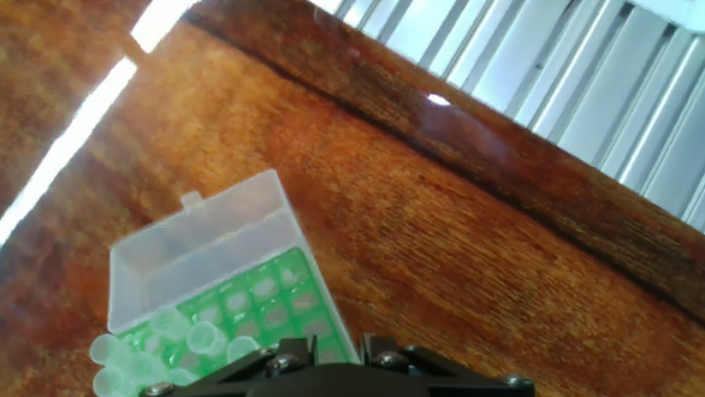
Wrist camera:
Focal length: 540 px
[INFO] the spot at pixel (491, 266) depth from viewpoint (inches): 16.9
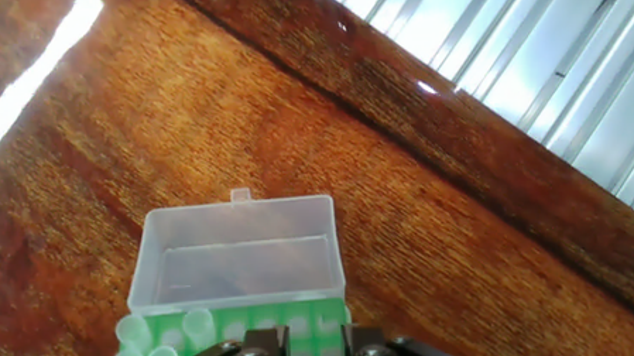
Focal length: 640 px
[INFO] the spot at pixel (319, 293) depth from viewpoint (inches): 14.5
